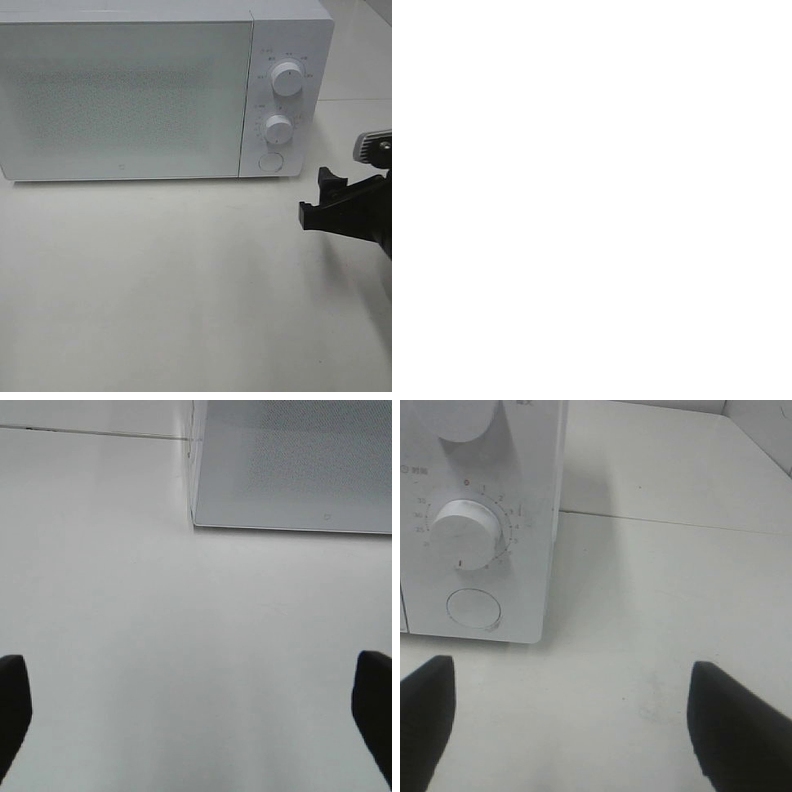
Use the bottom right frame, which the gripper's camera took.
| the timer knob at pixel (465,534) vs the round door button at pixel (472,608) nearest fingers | The timer knob. |
